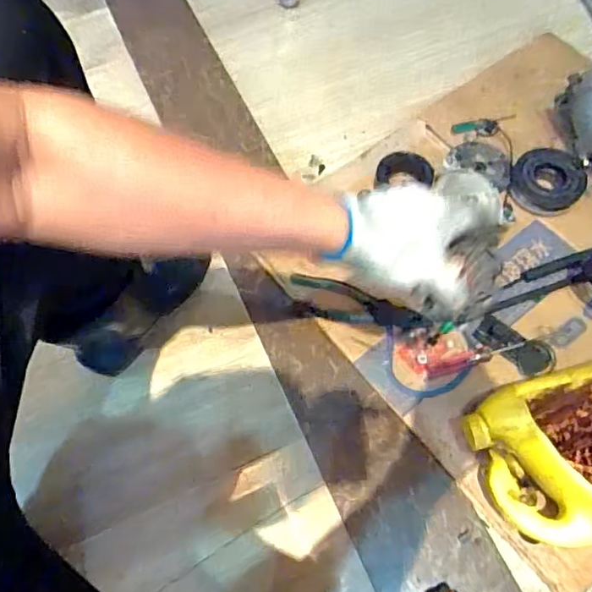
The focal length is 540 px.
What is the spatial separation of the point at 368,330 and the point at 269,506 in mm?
263

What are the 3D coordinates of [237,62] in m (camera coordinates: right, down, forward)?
(-0.113, -0.447, 1.032)

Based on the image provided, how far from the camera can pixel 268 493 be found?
0.663m

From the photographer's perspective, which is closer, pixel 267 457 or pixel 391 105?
pixel 267 457

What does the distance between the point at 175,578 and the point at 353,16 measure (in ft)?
3.421

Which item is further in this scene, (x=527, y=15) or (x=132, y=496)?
(x=527, y=15)

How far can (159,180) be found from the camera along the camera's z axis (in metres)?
0.338

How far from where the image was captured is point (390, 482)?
0.654 meters

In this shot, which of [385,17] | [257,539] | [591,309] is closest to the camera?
[257,539]

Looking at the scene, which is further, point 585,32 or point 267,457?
point 585,32

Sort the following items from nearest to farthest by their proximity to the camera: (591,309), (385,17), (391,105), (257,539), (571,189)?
1. (257,539)
2. (591,309)
3. (571,189)
4. (391,105)
5. (385,17)

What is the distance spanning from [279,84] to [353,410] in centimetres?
64.5

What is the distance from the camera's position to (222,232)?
14.63 inches

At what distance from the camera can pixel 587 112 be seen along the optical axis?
80.3cm

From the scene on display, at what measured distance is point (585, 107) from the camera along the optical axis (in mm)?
806

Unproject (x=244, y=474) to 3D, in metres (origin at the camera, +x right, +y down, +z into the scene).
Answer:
(-0.065, 0.225, 0.674)

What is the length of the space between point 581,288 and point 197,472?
1.888ft

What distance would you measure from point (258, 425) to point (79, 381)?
260mm

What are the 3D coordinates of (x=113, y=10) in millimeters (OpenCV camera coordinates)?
(-370, -578, 1091)

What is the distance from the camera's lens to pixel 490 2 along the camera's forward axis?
1078mm

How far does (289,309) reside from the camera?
0.773 metres

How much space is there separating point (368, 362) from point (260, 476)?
20.5 cm

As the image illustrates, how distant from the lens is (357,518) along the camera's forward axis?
0.645 m
